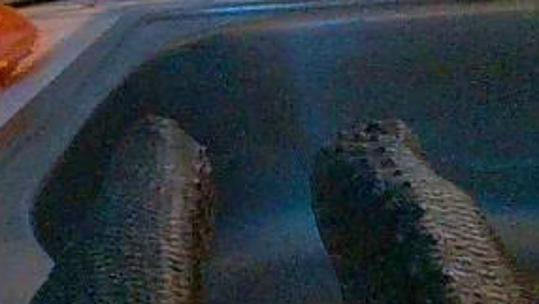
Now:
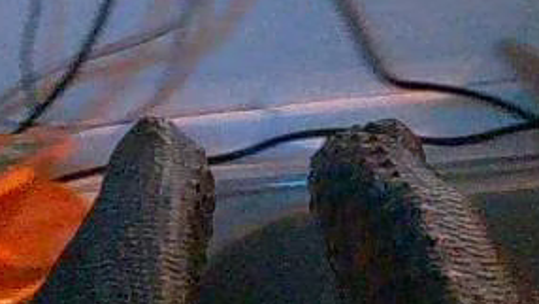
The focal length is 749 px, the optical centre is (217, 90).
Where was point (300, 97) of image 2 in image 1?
out of view
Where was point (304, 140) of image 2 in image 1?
out of view
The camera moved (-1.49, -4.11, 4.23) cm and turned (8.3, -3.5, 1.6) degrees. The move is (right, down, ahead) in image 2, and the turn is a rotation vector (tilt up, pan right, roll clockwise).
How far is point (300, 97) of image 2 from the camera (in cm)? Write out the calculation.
In image 1: out of view, so can't triangulate
Estimated depth ≈ 54.7 cm
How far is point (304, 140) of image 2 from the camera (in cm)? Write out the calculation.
In image 1: out of view, so can't triangulate
Estimated depth ≈ 53.6 cm
